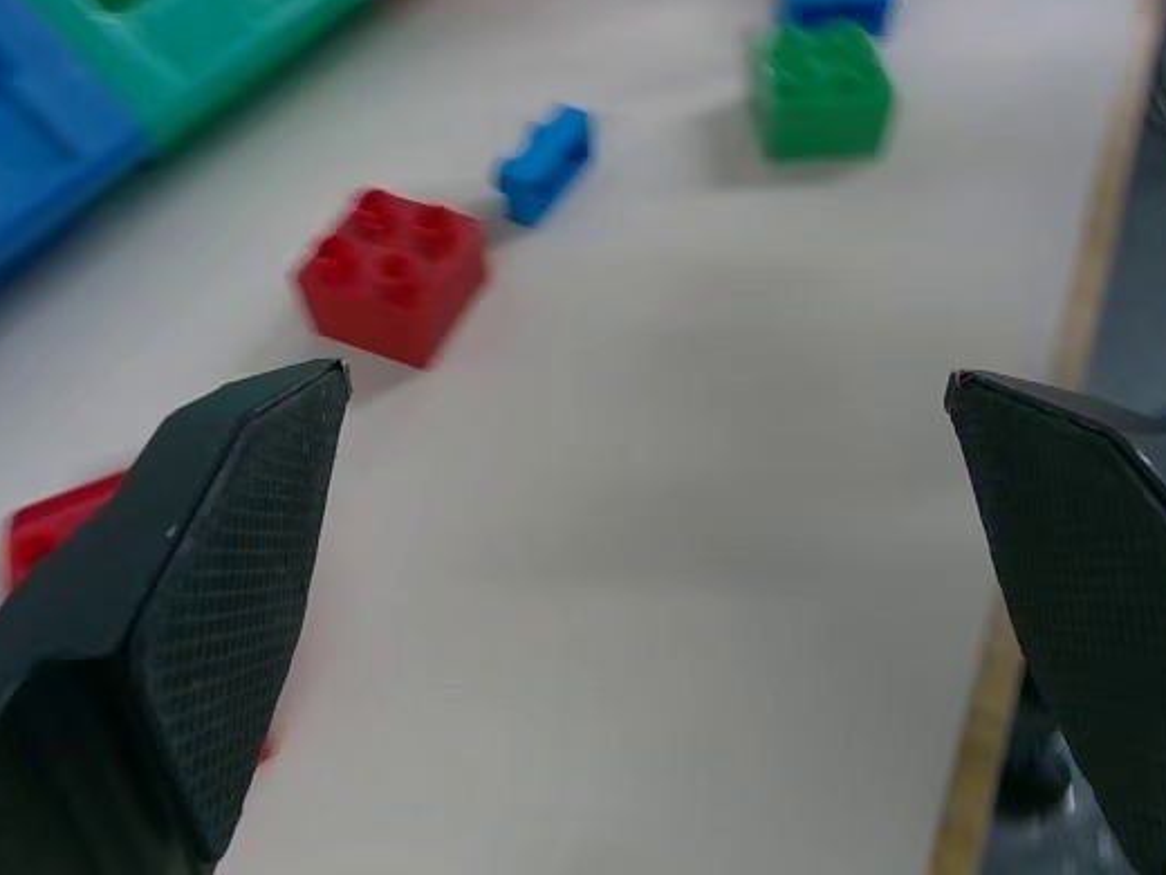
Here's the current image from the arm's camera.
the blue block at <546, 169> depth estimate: 21.9 cm
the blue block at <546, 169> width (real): 1.5 cm
